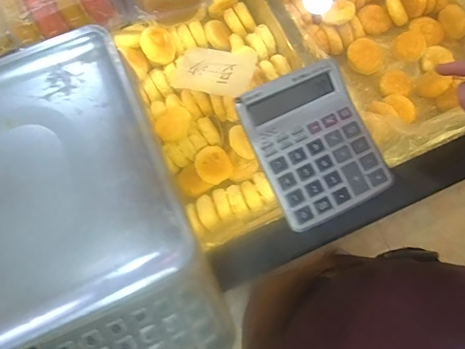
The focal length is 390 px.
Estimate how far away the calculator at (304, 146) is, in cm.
44.7
